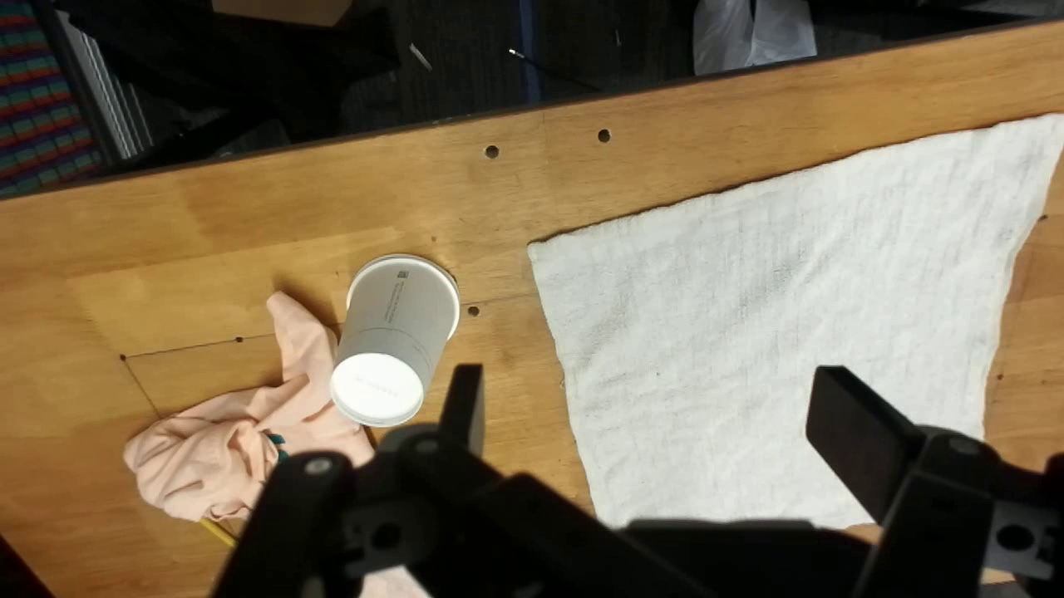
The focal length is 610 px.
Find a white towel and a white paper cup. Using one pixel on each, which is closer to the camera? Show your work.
White towel: pixel (836, 264), depth ≈ 48.2 cm
White paper cup: pixel (401, 325), depth ≈ 40.9 cm
Compare the depths: 40.9 < 48.2
Closer: white paper cup
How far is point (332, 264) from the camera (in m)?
0.48
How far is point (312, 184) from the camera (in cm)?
44.8
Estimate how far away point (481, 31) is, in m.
1.26
